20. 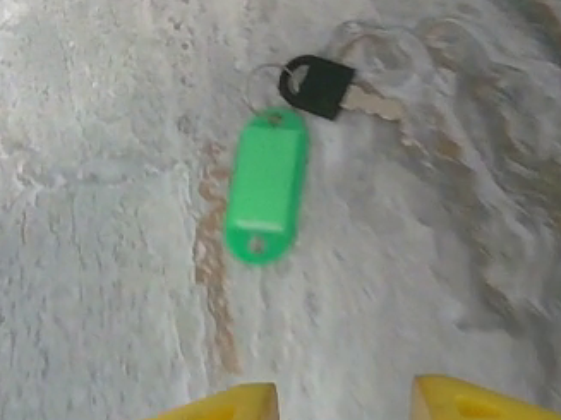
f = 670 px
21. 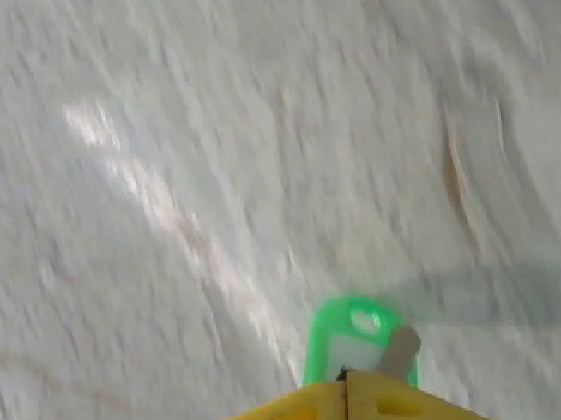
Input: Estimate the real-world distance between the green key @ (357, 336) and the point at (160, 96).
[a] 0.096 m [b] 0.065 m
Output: b
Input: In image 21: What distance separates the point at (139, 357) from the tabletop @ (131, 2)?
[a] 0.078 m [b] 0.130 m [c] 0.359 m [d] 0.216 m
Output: a
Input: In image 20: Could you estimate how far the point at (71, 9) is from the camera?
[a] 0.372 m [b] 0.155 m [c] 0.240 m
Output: c
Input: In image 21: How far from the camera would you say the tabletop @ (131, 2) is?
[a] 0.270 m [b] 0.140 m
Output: b
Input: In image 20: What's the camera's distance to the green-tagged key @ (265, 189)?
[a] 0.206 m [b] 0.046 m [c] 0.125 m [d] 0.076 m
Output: a
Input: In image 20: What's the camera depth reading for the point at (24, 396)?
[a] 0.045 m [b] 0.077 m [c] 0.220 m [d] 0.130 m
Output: c
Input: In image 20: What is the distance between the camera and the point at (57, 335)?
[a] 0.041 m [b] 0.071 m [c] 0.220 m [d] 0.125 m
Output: c
